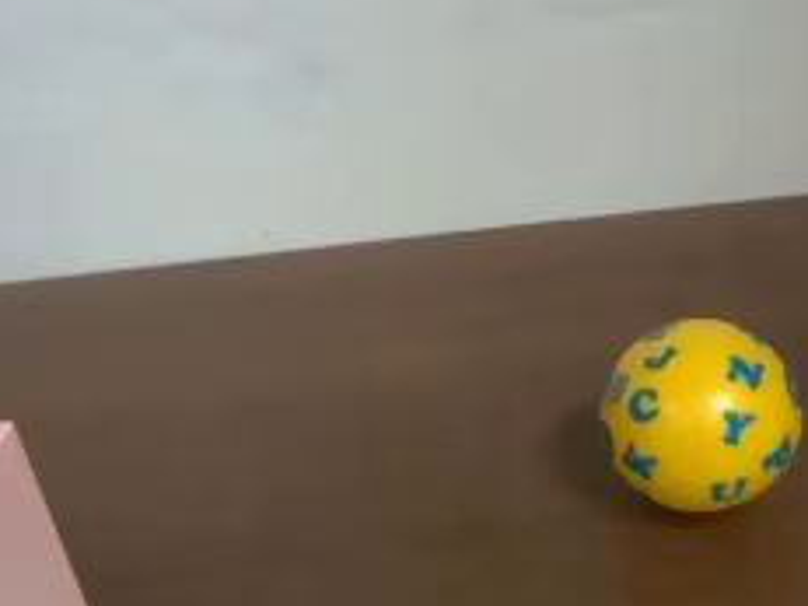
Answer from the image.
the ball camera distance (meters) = 0.356
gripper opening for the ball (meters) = 0.063
